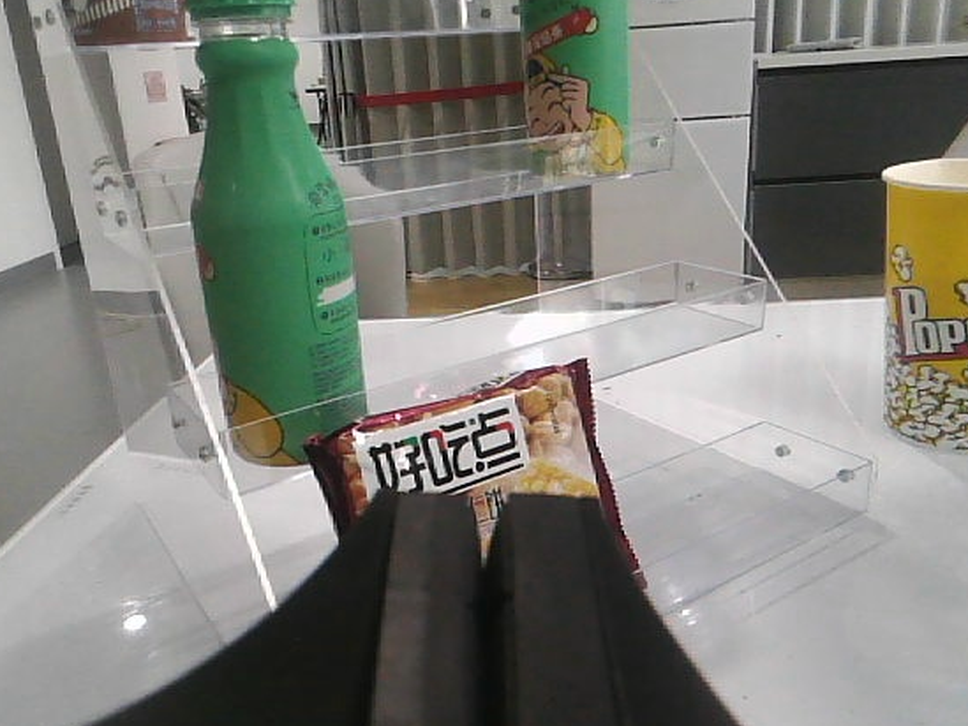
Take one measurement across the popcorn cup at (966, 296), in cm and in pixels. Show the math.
Physical size ≈ 19.9 cm
Edges: (966, 159), (966, 451)
Apparent size = 451 - 159 = 292 px
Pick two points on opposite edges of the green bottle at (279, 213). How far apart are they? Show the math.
Physical size ≈ 6.3 cm
Edges: (193, 228), (342, 203)
Apparent size = sqrt((342 - 193)^2 + (228 - 203)^2) = 151 px
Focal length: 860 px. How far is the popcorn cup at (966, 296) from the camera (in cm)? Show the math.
Depth = focal length * physical size / apparent size = 860 * 19.9 / 292 = 58.6 cm
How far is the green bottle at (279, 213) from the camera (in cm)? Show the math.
Depth = focal length * physical size / apparent size = 860 * 6.3 / 151 = 35.9 cm
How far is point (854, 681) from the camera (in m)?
0.38
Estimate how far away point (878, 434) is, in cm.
60.9
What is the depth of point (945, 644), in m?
0.40
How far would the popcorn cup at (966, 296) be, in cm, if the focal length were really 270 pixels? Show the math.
Depth = focal length * physical size / apparent size = 270 * 19.9 / 292 = 18.4 cm
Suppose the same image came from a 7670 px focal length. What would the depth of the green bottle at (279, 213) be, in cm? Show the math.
Depth = focal length * physical size / apparent size = 7670 * 6.3 / 151 = 320.0 cm
